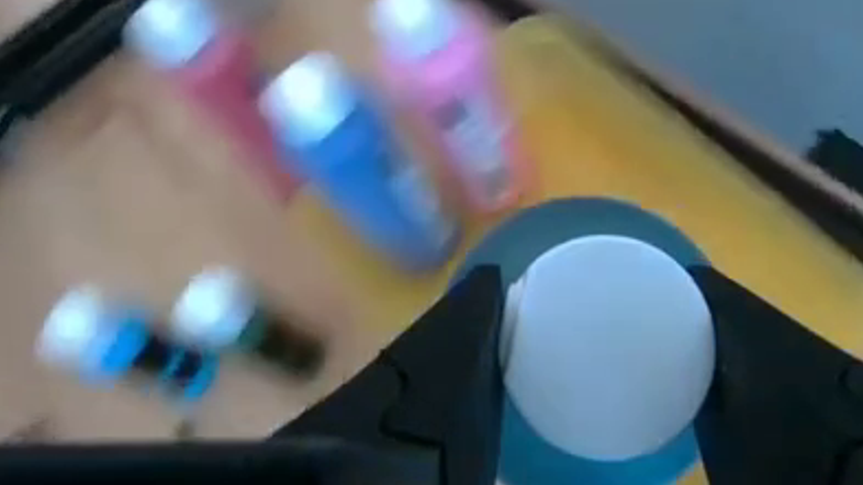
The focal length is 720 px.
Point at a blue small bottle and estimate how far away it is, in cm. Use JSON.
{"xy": [343, 148], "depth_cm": 31.0}
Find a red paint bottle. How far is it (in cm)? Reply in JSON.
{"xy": [181, 38], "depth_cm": 34.4}
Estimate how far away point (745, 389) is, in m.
0.078
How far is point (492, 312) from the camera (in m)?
0.088
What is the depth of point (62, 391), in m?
0.436
